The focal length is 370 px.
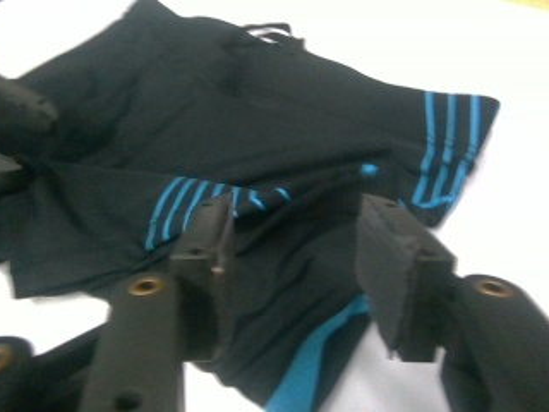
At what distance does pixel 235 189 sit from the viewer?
0.635ft

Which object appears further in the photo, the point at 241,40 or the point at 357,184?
the point at 241,40

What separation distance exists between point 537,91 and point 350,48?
118 mm

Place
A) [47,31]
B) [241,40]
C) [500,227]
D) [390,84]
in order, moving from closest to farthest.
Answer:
[500,227] → [390,84] → [241,40] → [47,31]

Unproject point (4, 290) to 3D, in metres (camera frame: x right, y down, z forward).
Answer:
(-0.143, 0.045, 0.190)

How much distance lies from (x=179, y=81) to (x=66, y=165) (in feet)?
0.320

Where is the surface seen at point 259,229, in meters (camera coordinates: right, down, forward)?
(-0.007, 0.011, 0.176)

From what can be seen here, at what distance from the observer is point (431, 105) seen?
20.2 centimetres

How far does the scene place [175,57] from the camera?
28.5 cm

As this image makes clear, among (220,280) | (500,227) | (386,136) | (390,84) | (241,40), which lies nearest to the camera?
(220,280)

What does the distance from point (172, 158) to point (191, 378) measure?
12.5cm

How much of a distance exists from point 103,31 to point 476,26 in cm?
30.8

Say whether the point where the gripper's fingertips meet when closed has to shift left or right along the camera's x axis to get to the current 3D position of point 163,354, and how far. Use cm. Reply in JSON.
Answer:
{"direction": "left", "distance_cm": 2.0}

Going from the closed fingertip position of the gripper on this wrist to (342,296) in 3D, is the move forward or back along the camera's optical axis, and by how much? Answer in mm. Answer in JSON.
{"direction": "forward", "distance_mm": 35}

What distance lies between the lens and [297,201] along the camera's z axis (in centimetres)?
18.0

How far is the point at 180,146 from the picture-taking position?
22.6 centimetres

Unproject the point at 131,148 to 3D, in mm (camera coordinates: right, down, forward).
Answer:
(-91, -37, 233)

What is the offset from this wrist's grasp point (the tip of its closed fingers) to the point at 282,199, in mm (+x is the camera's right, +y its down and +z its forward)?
(0, -9, 67)

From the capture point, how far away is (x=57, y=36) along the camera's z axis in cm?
36.0

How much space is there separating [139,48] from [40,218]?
6.78 inches

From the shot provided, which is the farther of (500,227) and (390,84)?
(390,84)

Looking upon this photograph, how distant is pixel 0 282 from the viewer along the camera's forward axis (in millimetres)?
193

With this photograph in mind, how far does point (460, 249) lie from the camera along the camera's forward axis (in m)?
0.167

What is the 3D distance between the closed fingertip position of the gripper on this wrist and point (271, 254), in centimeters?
6.1

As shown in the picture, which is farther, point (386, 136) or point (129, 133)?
point (129, 133)

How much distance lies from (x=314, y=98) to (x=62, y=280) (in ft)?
0.573

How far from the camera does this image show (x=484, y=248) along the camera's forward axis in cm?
16.6
